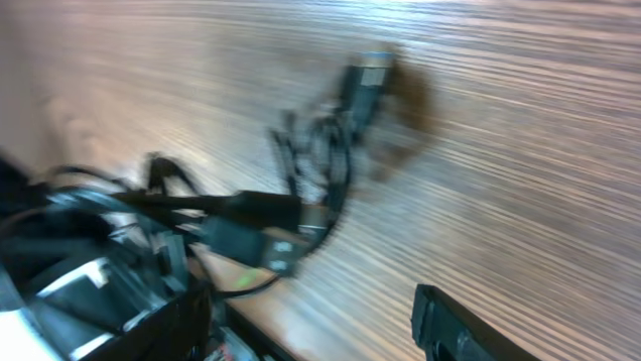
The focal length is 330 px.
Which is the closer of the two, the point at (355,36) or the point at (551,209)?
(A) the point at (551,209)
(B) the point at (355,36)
A
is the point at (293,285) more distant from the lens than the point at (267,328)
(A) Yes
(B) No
B
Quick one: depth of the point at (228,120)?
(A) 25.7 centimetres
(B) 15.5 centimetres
A
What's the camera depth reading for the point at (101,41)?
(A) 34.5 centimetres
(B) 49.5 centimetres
A
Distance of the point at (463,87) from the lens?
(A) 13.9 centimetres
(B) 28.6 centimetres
A
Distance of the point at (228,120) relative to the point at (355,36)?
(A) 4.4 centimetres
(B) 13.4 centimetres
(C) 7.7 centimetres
B
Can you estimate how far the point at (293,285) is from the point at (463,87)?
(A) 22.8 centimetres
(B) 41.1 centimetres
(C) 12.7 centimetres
A
